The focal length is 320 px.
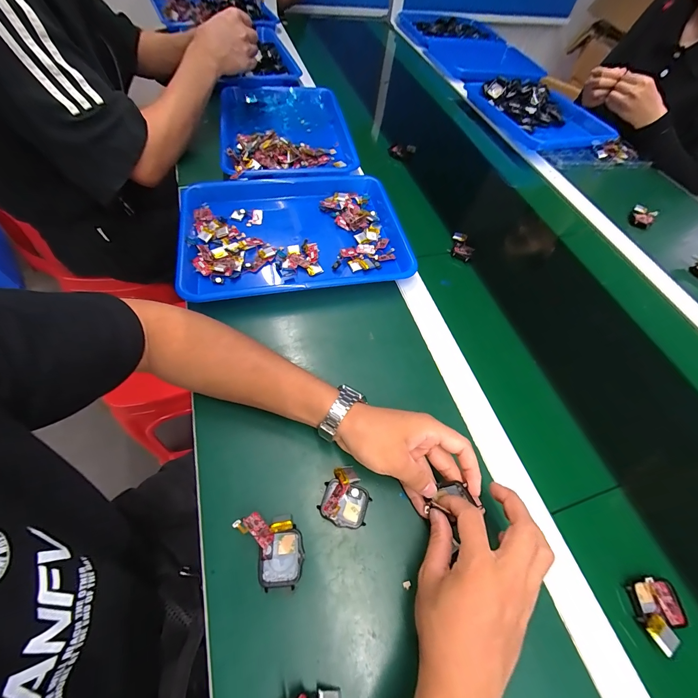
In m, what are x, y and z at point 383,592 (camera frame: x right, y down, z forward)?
(0.031, 0.220, 0.285)

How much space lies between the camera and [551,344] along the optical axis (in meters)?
1.156

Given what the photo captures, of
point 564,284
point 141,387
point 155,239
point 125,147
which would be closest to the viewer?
point 125,147

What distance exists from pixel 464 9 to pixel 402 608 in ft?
6.755

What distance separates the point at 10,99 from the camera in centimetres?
44.2

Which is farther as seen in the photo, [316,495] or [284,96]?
[284,96]

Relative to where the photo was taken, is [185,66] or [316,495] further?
[185,66]

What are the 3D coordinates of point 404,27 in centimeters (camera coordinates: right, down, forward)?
(18.2, -105.3, 103.4)

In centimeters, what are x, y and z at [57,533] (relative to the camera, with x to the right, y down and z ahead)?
(-21.5, 13.6, 23.2)

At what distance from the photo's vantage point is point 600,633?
0.970ft

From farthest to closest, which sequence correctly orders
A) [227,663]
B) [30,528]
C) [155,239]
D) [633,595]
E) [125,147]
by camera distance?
[155,239] > [125,147] > [633,595] > [227,663] > [30,528]

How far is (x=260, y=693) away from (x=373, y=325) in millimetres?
370

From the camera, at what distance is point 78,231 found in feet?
2.098

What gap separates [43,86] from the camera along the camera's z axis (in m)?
0.432

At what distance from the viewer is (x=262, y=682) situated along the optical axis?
0.250m

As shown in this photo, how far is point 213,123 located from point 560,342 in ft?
4.082

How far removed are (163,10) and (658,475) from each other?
1.900 metres

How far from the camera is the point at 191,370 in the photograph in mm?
321

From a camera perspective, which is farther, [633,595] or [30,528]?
[633,595]

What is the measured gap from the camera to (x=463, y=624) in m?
0.216

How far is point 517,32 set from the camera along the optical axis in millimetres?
1550

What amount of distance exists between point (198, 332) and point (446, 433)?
0.865ft

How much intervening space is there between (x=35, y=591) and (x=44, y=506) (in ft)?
0.176
